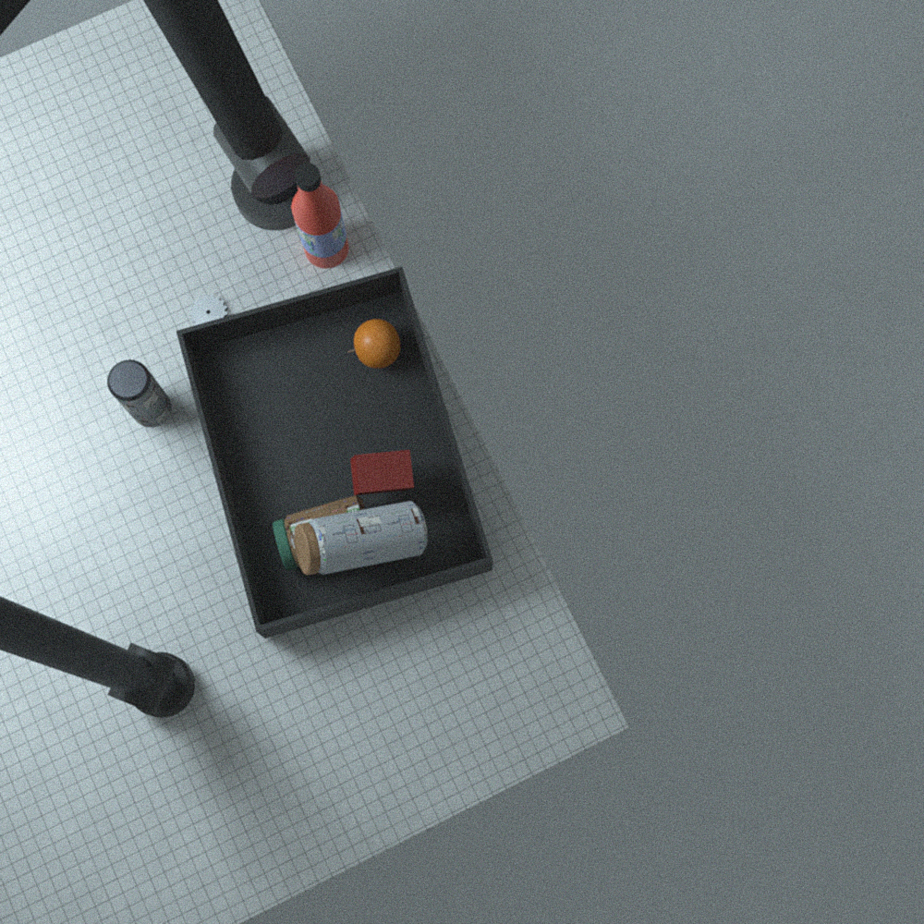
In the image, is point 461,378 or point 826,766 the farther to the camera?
point 461,378

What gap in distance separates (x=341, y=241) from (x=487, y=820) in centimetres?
113.0

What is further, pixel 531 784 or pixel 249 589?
pixel 531 784

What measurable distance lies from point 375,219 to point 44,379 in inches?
40.15

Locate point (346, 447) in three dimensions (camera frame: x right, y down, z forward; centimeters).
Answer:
(-15.1, -1.9, 184.9)

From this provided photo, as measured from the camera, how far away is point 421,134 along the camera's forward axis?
2792 mm

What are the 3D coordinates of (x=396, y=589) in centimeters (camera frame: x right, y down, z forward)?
(-7.9, 15.5, 173.4)

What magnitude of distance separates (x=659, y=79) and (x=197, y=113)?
117.1 cm

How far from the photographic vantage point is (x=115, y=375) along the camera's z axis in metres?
1.737

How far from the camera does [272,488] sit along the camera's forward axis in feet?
6.029

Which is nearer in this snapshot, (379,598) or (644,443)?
(379,598)

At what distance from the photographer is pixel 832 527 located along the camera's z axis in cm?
260.5

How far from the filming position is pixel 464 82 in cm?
281.7

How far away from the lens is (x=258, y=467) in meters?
1.844

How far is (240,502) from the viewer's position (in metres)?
1.834

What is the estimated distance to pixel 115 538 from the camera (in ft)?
5.995

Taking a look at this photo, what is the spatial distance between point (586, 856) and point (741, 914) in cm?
28.2
